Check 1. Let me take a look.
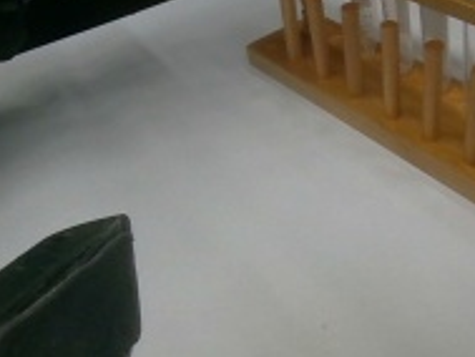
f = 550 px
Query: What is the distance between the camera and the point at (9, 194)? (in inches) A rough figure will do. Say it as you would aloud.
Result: Fourteen inches
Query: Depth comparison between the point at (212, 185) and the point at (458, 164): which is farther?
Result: The point at (212, 185)
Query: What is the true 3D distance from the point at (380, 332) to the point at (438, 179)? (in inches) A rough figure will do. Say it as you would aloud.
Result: Four inches
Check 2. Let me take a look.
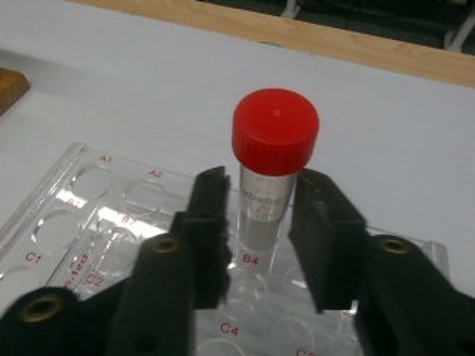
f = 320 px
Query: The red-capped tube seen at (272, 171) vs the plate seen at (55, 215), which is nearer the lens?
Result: The red-capped tube
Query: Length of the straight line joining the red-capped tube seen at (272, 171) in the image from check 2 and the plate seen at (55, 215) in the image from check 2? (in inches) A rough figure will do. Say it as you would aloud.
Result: Four inches
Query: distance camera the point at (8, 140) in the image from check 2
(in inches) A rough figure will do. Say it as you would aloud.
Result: Nine inches
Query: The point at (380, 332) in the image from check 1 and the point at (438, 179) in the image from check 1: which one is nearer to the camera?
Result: The point at (380, 332) in the image from check 1
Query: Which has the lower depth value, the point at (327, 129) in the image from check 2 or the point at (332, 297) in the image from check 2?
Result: The point at (332, 297) in the image from check 2
